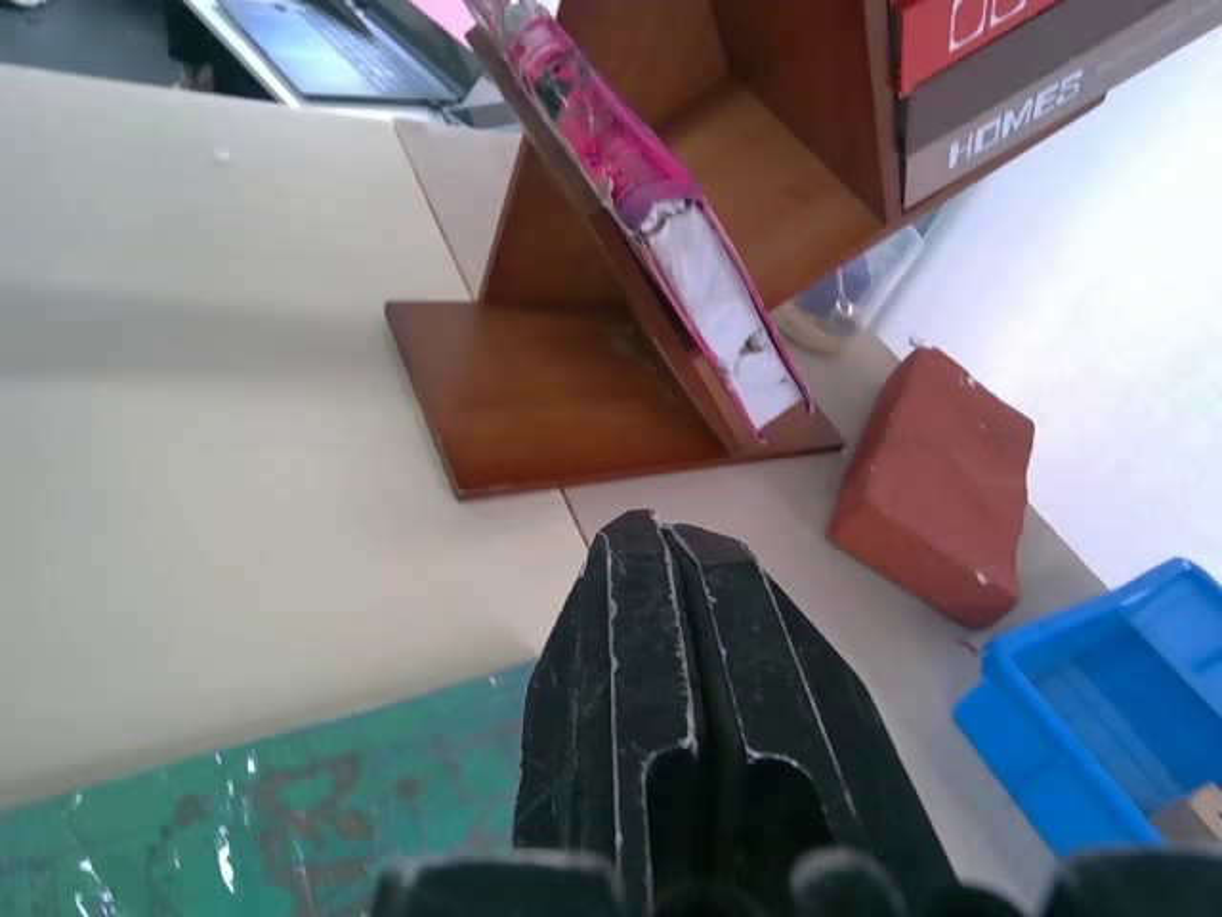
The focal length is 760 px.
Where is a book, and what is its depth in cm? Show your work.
Position in the image: (659, 209)
Opposite edges: (616, 222), (687, 174)
Apparent size = sqrt((687 - 616)^2 + (222 - 174)^2) = 86 px
Actual size ≈ 2.6 cm
Depth = focal length * actual size / apparent size = 760 * 2.6 / 86 = 23.0 cm
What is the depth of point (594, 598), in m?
0.072
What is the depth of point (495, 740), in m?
0.298
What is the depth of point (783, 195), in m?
0.414
